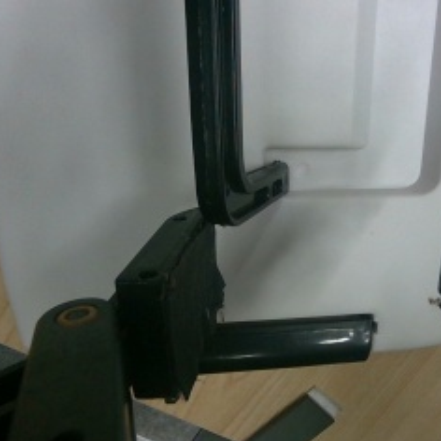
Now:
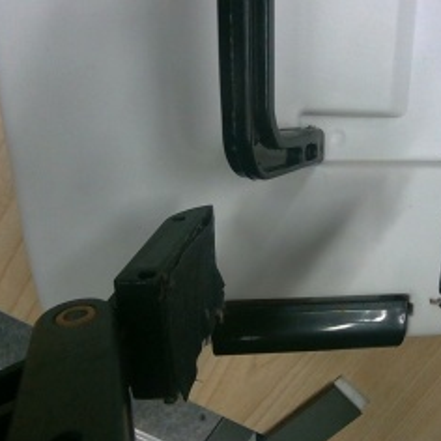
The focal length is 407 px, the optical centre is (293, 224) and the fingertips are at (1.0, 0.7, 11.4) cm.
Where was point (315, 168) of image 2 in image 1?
[282, 200]
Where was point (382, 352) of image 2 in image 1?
[350, 366]
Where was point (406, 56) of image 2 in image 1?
[365, 90]
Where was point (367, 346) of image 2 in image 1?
[336, 361]
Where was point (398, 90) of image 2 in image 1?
[359, 123]
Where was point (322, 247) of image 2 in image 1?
[292, 272]
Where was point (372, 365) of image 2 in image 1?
[343, 377]
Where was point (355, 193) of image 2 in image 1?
[322, 221]
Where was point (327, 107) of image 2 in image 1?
[291, 143]
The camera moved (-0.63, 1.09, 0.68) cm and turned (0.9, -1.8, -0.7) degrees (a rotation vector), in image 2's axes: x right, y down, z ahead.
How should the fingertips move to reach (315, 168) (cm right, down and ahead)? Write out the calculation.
Same point in image 1: (282, 200)
Lens distortion: small
With the camera's turn undone = (282, 200) rotated by (-0.9, 1.8, 0.7) degrees = (295, 206)
Shift in y = 206 − 168 = 38 px
Pixels from centre = 206 − 224 = -18 px
Depth = (focal length × move down − pixels from centre × move ahead) ÷ shift = (407 × 1.09 − (-18) × 0.68) ÷ 38 = (443.63 − (-12.24)) ÷ 38 = 455.87 ÷ 38 = 12.0 cm
Right of the camera = (x − centre x) × depth ÷ focal length = (315 − 293) × 12.0 ÷ 407 = 0.6 cm
Down from the camera = (y − centre y) × depth ÷ focal length = (168 − 224) × 12.0 ÷ 407 = -1.7 cm
Offset = (right, down, depth) − fingertips = (0.6, -1.7, 12.0) − (1.0, 0.7, 11.4) = (-0.4, -2.4, 0.6) cm
Would the fingertips close on that exact spot? no
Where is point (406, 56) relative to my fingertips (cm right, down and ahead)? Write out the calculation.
Same point in image 1: (365, 90)
Lens distortion: small
With the camera's turn undone = (365, 90) rotated by (-0.9, 1.8, 0.7) degrees = (379, 97)
Shift in y = 97 − 56 = 41 px
Pixels from centre = 97 − 224 = -127 px
Depth = (focal length × move down − pixels from centre × move ahead) ÷ shift = (407 × 1.09 − (-127) × 0.68) ÷ 41 = (443.63 − (-86.36)) ÷ 41 = 529.99 ÷ 41 = 12.9 cm
Right of the camera = (x − centre x) × depth ÷ focal length = (406 − 293) × 12.9 ÷ 407 = 3.6 cm
Down from the camera = (y − centre y) × depth ÷ focal length = (56 − 224) × 12.9 ÷ 407 = -5.3 cm
Offset = (right, down, depth) − fingertips = (3.6, -5.3, 12.9) − (1.0, 0.7, 11.4) = (2.6, -6.0, 1.5) cm
Would the fingertips close on that exact spot? no
